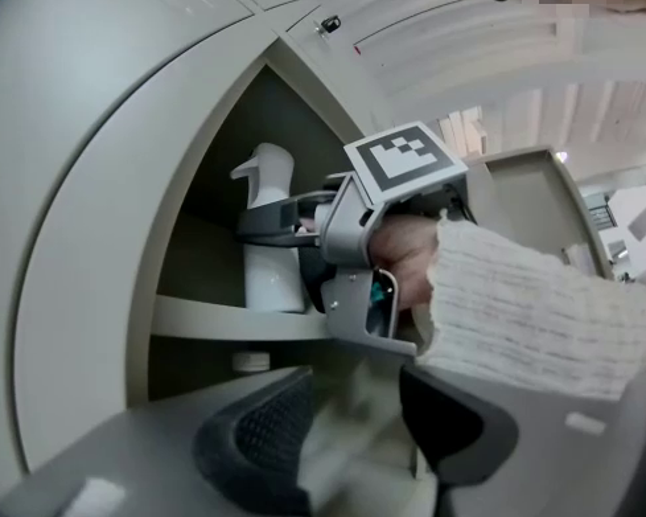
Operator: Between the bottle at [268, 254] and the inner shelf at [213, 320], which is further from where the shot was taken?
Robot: the bottle
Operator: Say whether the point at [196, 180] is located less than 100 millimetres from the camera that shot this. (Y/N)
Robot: N
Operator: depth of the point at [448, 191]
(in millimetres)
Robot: around 115 millimetres
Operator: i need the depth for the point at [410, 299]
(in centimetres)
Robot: around 11.7 centimetres
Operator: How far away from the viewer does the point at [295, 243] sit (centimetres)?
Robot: around 15.6 centimetres
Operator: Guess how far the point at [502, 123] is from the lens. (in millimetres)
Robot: around 2067 millimetres
